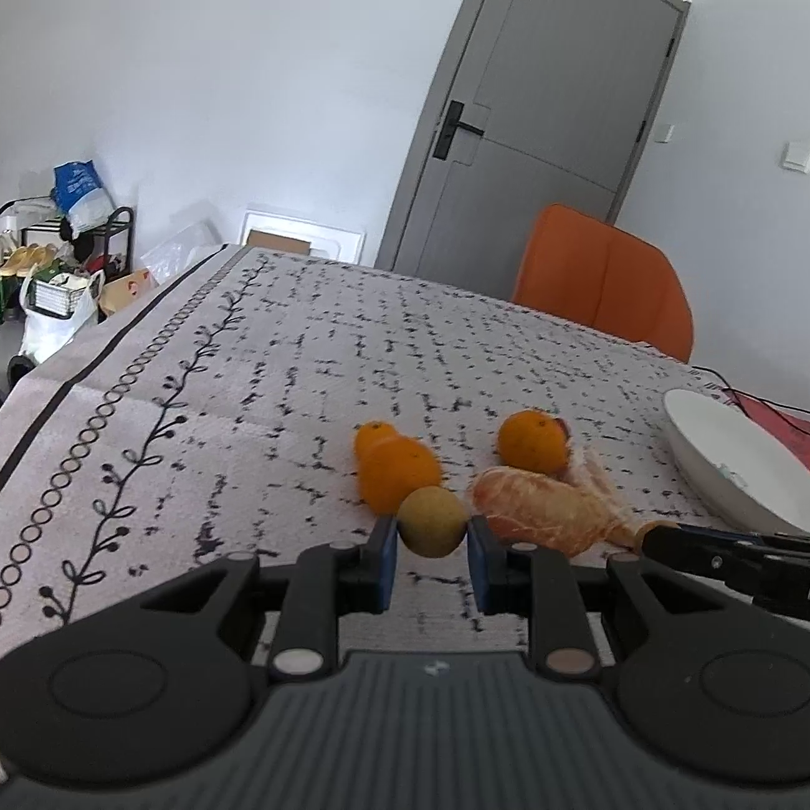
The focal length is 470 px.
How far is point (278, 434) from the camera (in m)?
0.230
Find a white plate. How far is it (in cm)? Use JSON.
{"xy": [787, 501], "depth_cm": 34.2}
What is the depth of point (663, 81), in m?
1.362
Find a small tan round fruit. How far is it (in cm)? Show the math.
Pixel: (430, 516)
Opposite edges: (416, 553), (447, 490)
Apparent span = sqrt((447 - 416)^2 + (553 - 490)^2) = 70 px
Real span ≈ 2.2 cm
Depth = focal length * real span / apparent span = 470 * 2.2 / 70 = 14.8 cm
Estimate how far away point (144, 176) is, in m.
1.327
